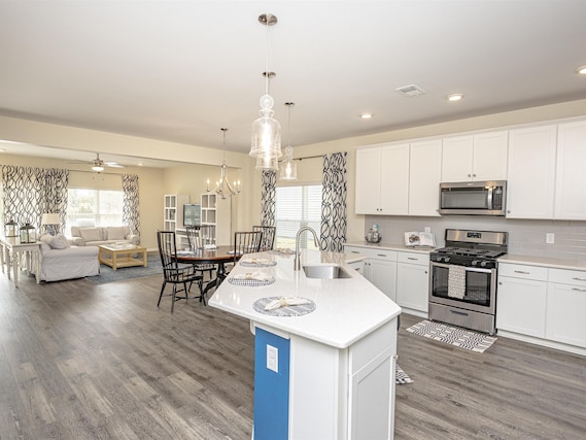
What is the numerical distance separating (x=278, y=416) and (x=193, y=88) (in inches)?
116

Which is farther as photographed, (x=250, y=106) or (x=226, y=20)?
(x=250, y=106)

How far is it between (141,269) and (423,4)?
701 centimetres

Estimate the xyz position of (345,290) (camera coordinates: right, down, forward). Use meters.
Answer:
(0.35, 0.47, 2.20)

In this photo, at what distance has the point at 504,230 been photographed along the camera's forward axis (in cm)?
408

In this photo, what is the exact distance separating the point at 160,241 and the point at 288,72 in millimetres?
2978

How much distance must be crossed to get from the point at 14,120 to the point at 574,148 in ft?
21.9

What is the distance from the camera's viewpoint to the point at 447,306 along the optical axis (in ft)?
13.0

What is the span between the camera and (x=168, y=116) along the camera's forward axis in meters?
4.22

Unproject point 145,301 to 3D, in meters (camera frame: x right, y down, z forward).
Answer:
(-2.20, 1.21, 4.76)

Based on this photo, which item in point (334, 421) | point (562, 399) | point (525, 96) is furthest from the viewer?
point (525, 96)

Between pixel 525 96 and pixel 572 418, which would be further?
pixel 525 96

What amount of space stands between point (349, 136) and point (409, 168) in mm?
1277

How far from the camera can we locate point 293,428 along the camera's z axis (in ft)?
5.26

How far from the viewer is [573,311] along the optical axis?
3.24 m

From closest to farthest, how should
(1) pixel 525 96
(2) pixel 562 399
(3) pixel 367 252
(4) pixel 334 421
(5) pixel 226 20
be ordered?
1. (4) pixel 334 421
2. (5) pixel 226 20
3. (2) pixel 562 399
4. (1) pixel 525 96
5. (3) pixel 367 252

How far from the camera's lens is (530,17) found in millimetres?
2033

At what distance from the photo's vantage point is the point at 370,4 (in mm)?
1908

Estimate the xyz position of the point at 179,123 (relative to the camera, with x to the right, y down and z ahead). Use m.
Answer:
(-1.60, -1.37, 4.52)

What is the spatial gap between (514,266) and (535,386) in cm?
130

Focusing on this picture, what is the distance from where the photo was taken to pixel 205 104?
373cm

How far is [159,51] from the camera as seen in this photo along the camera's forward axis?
246 centimetres

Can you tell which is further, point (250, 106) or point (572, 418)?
point (250, 106)
